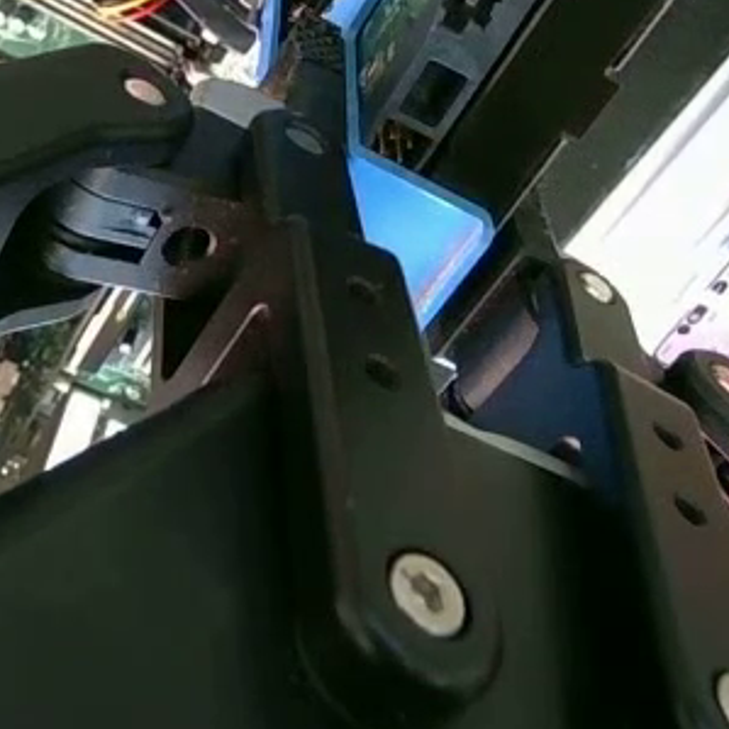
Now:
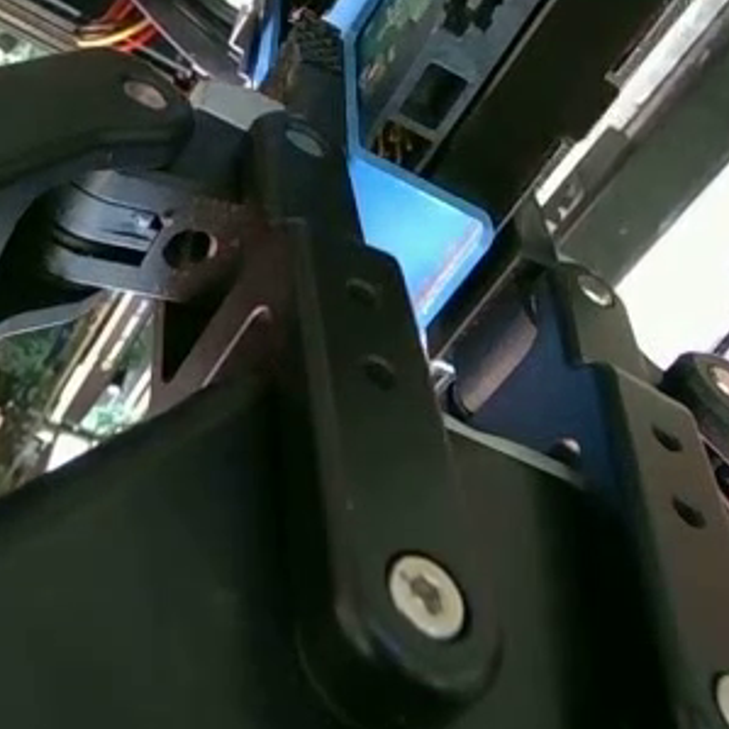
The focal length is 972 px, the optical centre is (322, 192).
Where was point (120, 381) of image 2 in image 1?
[131, 340]
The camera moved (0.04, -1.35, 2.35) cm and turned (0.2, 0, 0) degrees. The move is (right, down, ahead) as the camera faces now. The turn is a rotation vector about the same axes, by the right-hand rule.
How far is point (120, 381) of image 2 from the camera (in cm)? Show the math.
Same point in image 1: (131, 340)
Lens distortion: small
Corrected for the turn = (131, 340) rotated by (-0.2, 0, 0) degrees = (131, 343)
Disparity in y = 343 − 381 = -38 px
Pixels from centre = 343 − 192 = 151 px
Depth = (focal length × move down − pixels from centre × move ahead) ÷ disparity = (972 × (-1.35) − 151 × 2.35) ÷ (-38) = (-1312.2 − 354.85) ÷ (-38) = -1667.05 ÷ (-38) = 43.9 cm
